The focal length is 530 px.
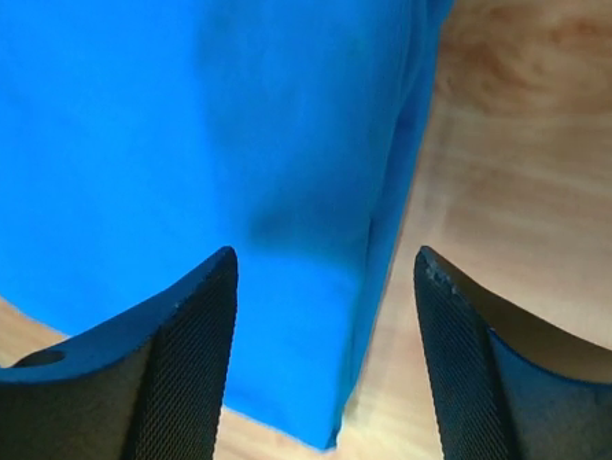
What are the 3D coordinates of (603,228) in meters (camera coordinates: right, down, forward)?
(0.076, 0.000, 0.132)

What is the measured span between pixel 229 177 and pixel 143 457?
8.5cm

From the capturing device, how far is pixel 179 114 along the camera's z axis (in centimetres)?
14.5

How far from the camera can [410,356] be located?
19.2 cm

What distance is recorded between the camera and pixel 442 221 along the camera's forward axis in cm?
15.3

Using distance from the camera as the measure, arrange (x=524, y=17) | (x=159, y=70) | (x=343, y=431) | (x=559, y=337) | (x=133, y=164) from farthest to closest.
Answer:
(x=343, y=431)
(x=133, y=164)
(x=159, y=70)
(x=524, y=17)
(x=559, y=337)

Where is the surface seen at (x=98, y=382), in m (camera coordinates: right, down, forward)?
(-0.025, 0.018, 0.066)

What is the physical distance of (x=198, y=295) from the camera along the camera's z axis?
0.365 ft

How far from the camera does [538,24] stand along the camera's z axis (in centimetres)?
11.1

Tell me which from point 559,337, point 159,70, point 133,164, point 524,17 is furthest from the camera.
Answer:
point 133,164

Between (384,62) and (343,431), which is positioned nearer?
(384,62)

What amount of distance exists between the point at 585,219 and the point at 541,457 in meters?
0.086

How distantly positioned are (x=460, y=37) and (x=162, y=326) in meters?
0.090

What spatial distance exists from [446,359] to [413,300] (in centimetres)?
6.1

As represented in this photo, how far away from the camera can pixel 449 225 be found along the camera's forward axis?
0.153 meters

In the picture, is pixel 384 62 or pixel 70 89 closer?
pixel 384 62

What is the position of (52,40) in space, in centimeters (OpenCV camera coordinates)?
(-7.2, -5.4, 15.0)

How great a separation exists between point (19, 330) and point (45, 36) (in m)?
0.245

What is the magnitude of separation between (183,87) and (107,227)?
0.229ft

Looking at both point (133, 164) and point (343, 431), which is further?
point (343, 431)

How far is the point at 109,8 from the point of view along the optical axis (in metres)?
0.136

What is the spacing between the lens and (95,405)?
6.5 cm

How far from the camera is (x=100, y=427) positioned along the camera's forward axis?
67 mm
